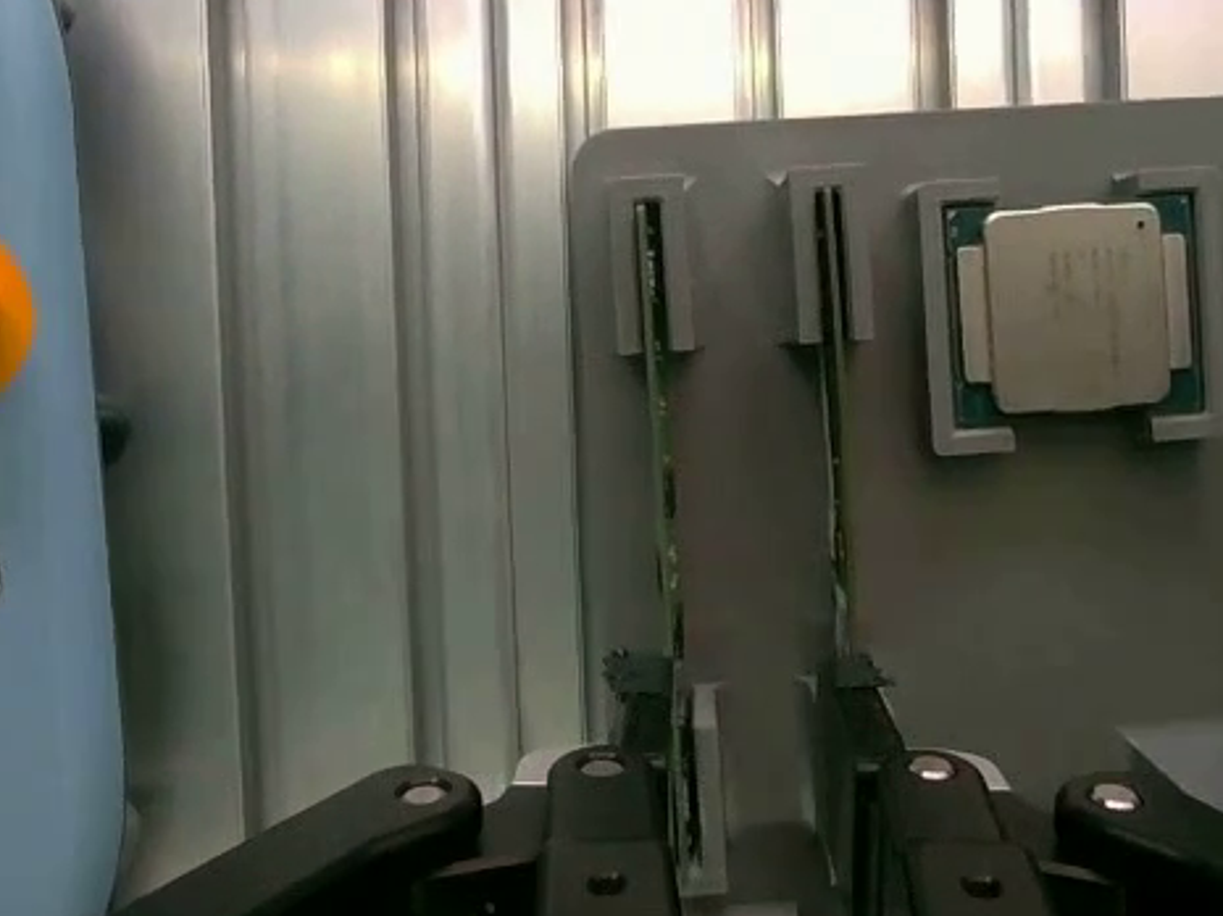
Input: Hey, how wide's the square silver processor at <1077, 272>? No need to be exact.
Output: roughly 4 centimeters
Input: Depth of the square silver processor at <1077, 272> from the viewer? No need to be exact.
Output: Looks like 22 centimeters.
